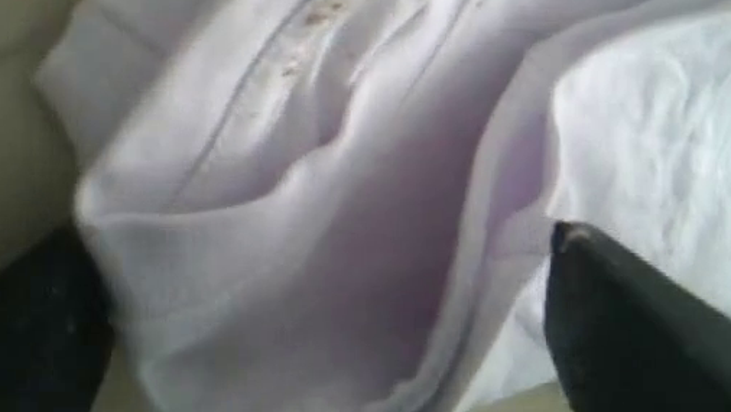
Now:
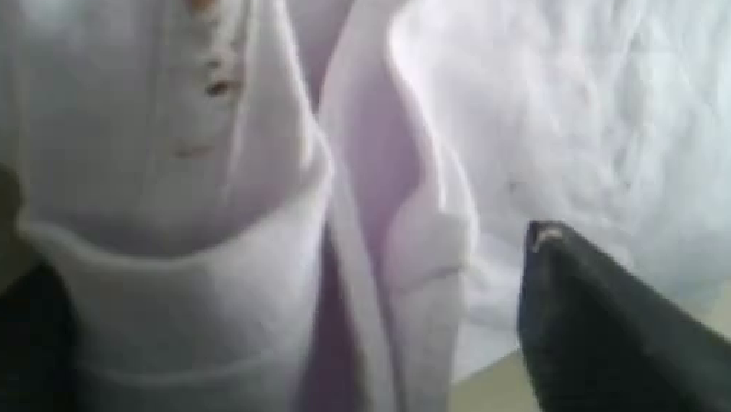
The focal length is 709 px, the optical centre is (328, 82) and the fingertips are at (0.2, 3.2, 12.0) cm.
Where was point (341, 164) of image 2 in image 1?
[489, 172]
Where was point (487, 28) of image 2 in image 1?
[605, 101]
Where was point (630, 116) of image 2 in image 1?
[680, 195]
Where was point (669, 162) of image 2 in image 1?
[701, 239]
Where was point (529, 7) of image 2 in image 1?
[634, 92]
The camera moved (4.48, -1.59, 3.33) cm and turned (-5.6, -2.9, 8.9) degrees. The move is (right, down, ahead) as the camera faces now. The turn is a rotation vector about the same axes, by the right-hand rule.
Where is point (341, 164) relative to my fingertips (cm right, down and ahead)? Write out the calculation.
Match in image 1: (489, 172)
Lens distortion: small
With the camera's turn undone = (489, 172) rotated by (5.6, 2.9, -8.9) degrees = (533, 74)
Parallax in x = 533 - 341 = 192 px
Pixels from centre = 533 - 328 = 205 px
Depth = (focal length × move right - pixels from centre × move ahead) / parallax = (709 × 4.48 - 205 × 3.33) / 192 = (3176.32 - 682.65) / 192 = 2493.67 / 192 = 13.0 cm
Right of the camera = (x - centre x) × depth / focal length = (341 - 328) × 13.0 / 709 = 0.2 cm
Down from the camera = (y - centre y) × depth / focal length = (164 - 82) × 13.0 / 709 = 1.5 cm
From the fingertips = (right, down, depth) - fingertips = (0.2, 1.5, 13.0) - (0.2, 3.2, 12.0) = (0.0, -1.7, 1.0) cm
If I closed now, would that point be between the fingertips? no
